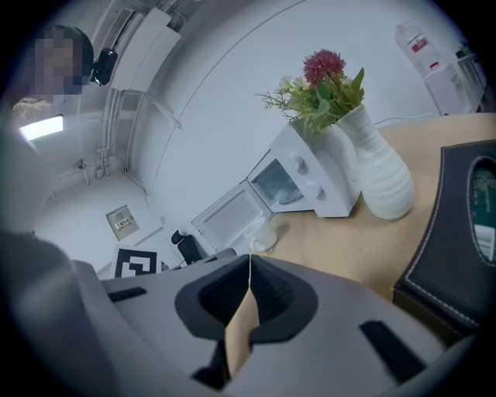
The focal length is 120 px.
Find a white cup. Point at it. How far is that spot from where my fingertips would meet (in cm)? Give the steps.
Where the fingertips would meet: pixel (243, 253), depth ~ 10.7 cm
White cup: pixel (262, 237), depth ~ 36.9 cm
Ahead = object depth - fingertip depth = 36.9 - 10.7 = 26.2 cm
Right of the fingertips ~ 4.5 cm
Down from the fingertips ~ 7.6 cm
Total distance = sqrt(ahead**2 + right**2 + down**2) = sqrt(26.2**2 + 4.5**2 + 7.6**2) = 27.6 cm
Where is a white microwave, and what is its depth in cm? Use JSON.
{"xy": [298, 175], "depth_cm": 27.4}
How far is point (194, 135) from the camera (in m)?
1.14
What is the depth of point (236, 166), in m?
1.08
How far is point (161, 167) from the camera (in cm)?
155.9
